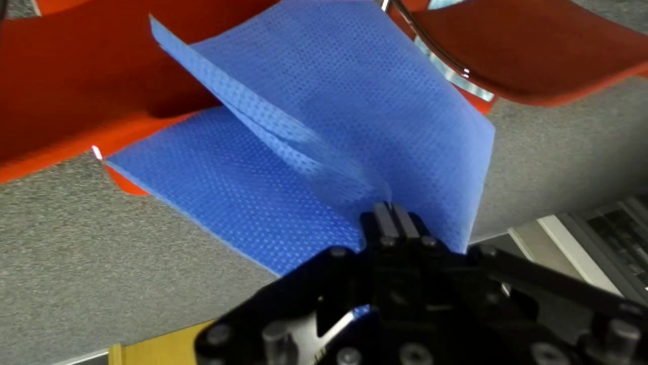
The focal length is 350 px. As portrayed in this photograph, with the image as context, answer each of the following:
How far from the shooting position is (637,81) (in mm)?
2180

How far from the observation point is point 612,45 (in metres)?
0.435

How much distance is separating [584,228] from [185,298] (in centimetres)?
463.0

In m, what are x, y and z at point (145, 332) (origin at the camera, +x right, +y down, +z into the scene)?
(-1.265, 1.098, 2.526)

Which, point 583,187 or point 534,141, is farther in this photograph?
point 583,187

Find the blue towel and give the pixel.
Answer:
(405,96)

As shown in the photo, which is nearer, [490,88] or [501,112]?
[490,88]

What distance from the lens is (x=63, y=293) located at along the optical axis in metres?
1.729

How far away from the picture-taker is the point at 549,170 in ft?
9.699

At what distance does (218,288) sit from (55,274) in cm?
99.8

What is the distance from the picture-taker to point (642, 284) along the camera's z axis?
156.62 inches

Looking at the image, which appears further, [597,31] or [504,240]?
[504,240]

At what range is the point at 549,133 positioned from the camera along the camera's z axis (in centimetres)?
235.5

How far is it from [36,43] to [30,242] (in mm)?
1386

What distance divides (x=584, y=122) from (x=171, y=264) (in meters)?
2.835

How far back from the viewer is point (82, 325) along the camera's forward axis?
2070 mm

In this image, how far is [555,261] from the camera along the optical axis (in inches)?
158.09

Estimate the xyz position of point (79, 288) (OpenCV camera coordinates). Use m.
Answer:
(-1.206, 0.538, 1.749)
